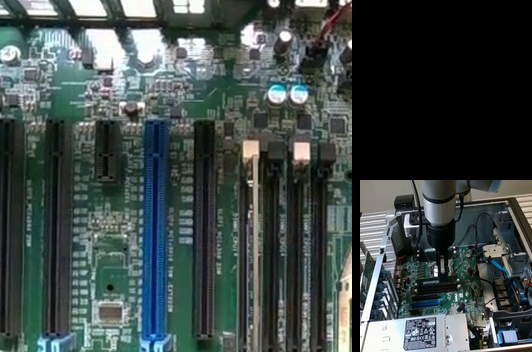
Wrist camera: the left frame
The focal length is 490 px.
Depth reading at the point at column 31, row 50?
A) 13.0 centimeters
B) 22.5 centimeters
B) 22.5 centimeters
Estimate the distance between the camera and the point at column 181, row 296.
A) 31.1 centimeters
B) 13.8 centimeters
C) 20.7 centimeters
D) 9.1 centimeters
C) 20.7 centimeters
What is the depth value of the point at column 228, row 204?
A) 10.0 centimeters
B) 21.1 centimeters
B) 21.1 centimeters
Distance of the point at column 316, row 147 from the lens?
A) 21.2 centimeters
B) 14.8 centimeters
A) 21.2 centimeters
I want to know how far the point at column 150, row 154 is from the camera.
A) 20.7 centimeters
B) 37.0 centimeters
A) 20.7 centimeters
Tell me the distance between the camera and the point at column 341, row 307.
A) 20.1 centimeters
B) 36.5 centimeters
A) 20.1 centimeters
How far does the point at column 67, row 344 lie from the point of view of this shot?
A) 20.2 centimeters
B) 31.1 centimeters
A) 20.2 centimeters
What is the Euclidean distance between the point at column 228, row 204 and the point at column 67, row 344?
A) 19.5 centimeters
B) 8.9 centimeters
B) 8.9 centimeters
